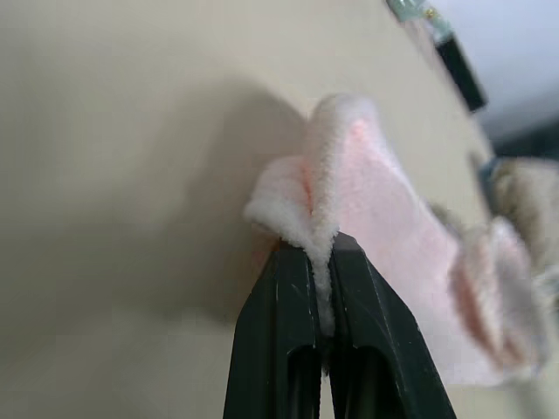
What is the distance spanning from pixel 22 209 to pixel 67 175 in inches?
0.51

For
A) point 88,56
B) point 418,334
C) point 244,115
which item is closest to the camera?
point 418,334

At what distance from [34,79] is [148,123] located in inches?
1.13

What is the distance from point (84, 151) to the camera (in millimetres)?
86

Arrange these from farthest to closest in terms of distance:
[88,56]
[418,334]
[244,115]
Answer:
[244,115] → [88,56] → [418,334]

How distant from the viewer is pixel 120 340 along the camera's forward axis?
3.00 inches

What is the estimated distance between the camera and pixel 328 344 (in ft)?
0.212

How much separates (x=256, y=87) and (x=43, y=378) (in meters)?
0.127

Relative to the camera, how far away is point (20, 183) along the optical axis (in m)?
0.073

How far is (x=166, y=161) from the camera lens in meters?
0.102

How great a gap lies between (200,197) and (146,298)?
0.110ft

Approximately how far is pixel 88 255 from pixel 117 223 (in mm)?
11

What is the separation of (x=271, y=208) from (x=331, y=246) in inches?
0.81

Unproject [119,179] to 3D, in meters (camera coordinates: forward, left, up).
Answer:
(0.090, 0.042, 0.008)

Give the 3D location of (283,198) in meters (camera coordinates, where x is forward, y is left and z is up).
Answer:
(0.092, -0.001, 0.003)

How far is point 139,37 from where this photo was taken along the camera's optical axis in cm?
11.2

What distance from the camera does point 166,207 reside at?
9.6cm

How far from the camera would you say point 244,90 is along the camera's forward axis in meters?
0.144

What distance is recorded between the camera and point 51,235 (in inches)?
2.91

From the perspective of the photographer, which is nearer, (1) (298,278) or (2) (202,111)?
(1) (298,278)

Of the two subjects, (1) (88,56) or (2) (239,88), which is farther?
(2) (239,88)

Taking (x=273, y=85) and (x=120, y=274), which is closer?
(x=120, y=274)

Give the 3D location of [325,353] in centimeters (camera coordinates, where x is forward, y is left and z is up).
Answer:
(6.3, -0.8, -2.6)
